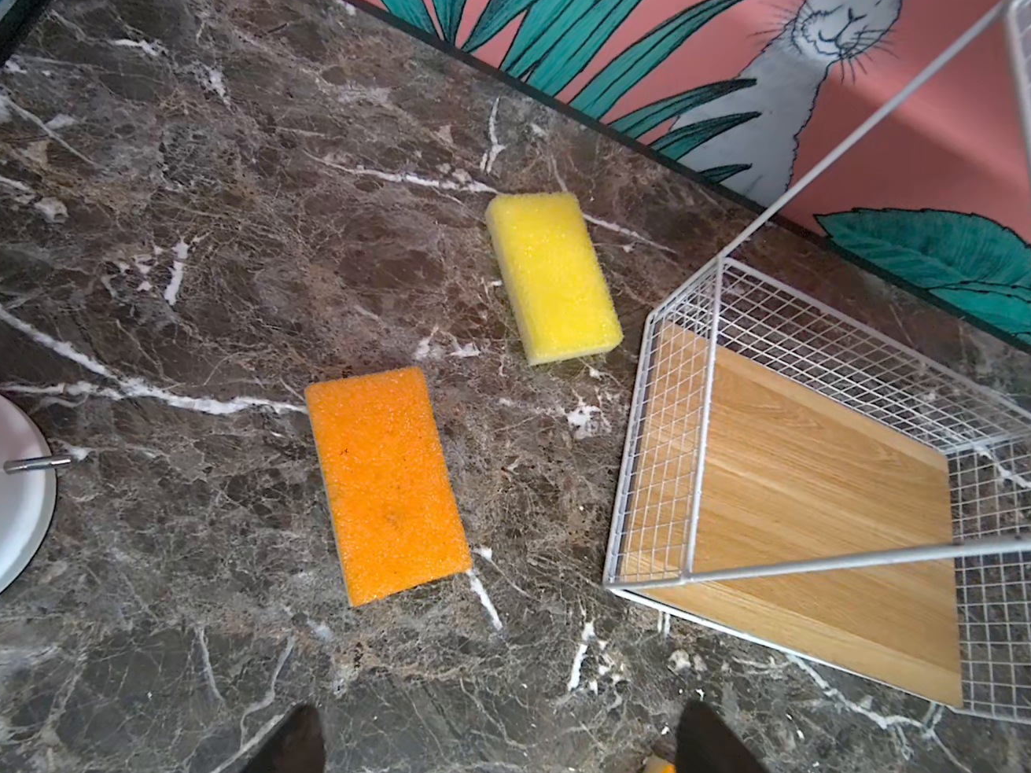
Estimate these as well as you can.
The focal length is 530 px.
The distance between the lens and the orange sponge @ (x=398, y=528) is 29.0 cm.
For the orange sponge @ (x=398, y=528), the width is 6.6 cm.
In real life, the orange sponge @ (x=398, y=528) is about 11.5 cm long.
